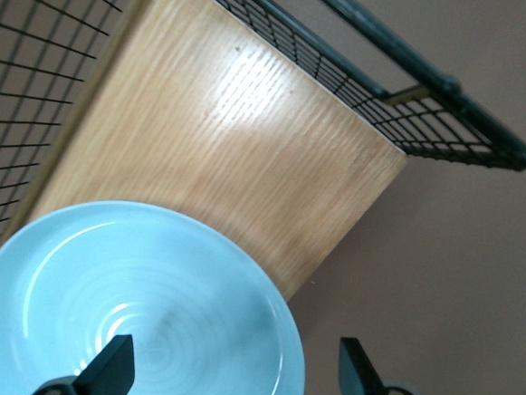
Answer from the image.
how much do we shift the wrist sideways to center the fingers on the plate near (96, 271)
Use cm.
left by 8.2

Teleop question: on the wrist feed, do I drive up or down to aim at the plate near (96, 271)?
up

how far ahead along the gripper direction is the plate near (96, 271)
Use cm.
3.6

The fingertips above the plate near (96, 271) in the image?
no

